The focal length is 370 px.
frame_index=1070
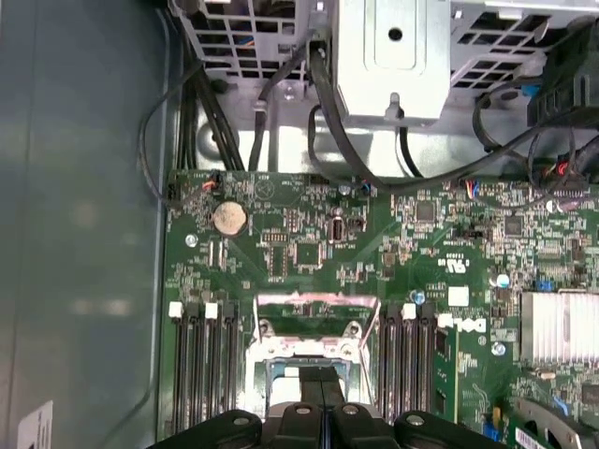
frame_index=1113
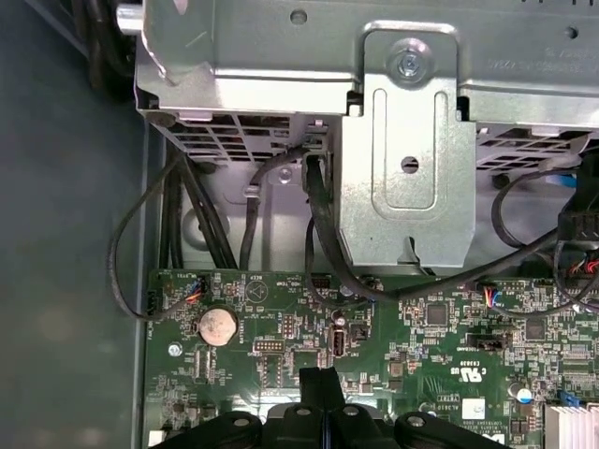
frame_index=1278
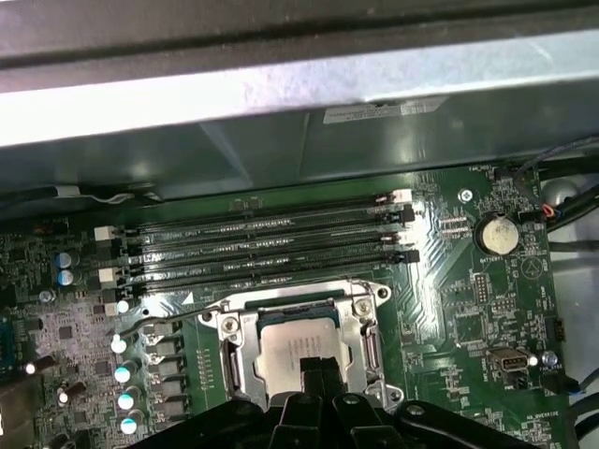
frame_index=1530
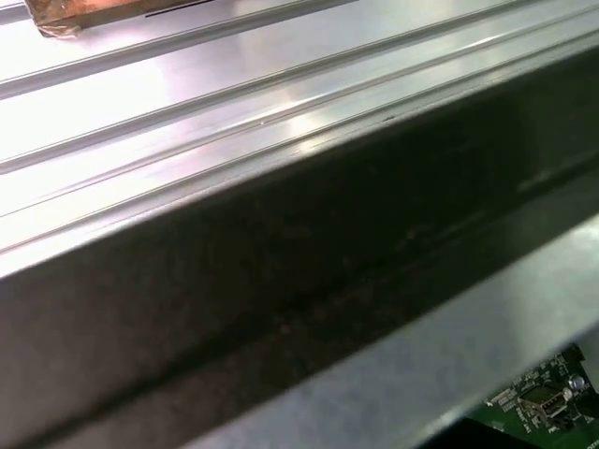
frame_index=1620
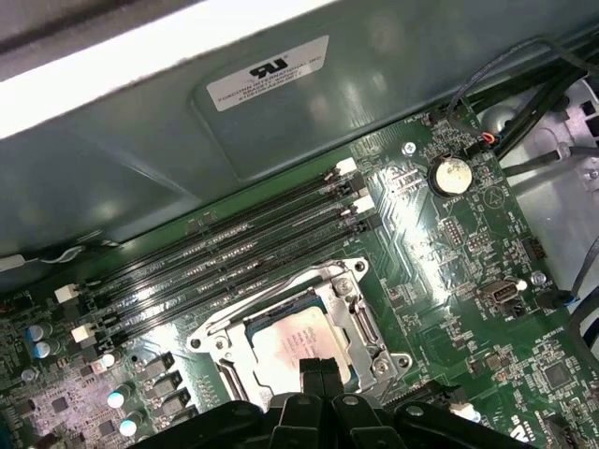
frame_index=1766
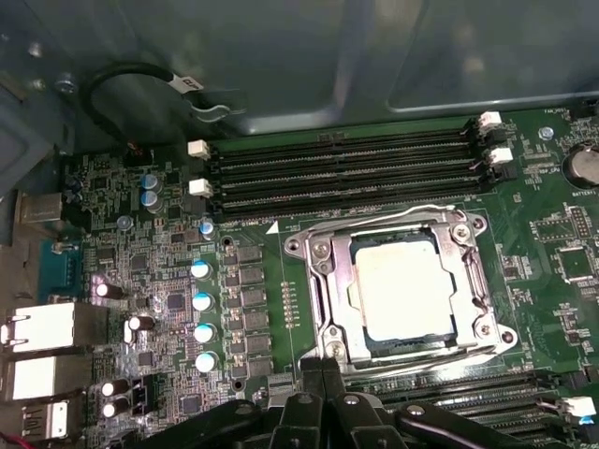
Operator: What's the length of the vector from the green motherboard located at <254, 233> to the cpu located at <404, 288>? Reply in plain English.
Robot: 7.6 cm or so.
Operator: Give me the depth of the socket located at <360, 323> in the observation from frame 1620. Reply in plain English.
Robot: I'd say 19.0 cm.
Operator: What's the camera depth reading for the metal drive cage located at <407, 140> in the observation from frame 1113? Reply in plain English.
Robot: Somewhere near 13.0 cm.
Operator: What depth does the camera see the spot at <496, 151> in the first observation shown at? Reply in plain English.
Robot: I'd say 22.2 cm.
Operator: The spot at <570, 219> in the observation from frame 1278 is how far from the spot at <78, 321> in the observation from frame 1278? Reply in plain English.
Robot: Somewhere around 28.0 cm.
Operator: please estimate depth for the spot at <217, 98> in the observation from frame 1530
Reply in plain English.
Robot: It's 20.2 cm away.
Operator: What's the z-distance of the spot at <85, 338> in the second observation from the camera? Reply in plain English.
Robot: Around 14.7 cm.
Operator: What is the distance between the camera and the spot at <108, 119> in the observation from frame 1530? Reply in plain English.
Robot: Approximately 18.9 cm.
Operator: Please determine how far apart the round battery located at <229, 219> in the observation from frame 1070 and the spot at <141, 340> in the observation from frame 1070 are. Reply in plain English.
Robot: Around 8.4 cm.
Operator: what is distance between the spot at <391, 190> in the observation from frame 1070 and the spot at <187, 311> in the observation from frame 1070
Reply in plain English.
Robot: It comes to 13.8 cm.
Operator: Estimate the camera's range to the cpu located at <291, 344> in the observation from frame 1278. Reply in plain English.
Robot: Looks like 18.9 cm.
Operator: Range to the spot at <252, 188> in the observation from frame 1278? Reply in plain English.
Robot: Around 19.4 cm.
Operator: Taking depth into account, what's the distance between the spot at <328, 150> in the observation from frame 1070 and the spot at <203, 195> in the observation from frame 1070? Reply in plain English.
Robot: Somewhere around 8.7 cm.
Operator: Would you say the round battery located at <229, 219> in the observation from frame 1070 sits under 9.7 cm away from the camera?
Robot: no
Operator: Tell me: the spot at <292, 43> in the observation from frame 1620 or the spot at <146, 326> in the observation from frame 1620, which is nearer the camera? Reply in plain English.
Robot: The spot at <292, 43> in the observation from frame 1620.
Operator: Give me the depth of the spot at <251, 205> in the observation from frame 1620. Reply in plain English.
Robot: Estimated at 19.5 cm.
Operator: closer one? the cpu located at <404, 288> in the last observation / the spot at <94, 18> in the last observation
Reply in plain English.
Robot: That would be the spot at <94, 18> in the last observation.
